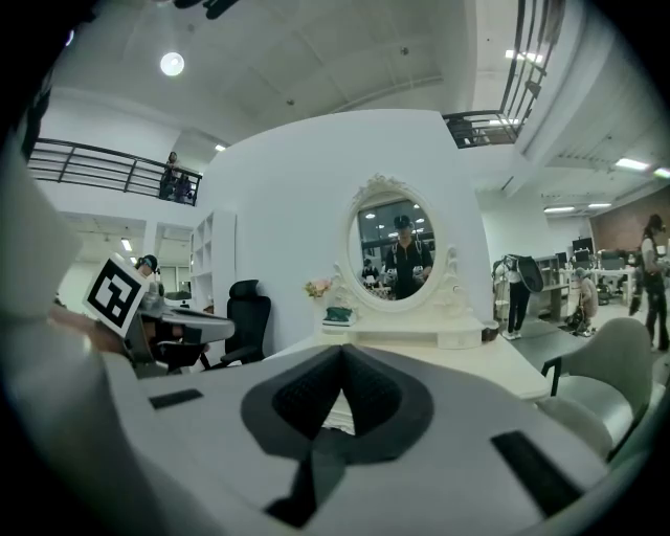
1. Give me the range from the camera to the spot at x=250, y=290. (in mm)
1184
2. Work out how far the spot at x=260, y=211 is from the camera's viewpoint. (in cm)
133.2
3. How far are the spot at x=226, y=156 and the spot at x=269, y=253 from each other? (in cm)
241.6
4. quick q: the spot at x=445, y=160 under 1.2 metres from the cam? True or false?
True.
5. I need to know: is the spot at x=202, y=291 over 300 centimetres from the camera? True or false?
False.
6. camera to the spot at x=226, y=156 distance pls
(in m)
2.058
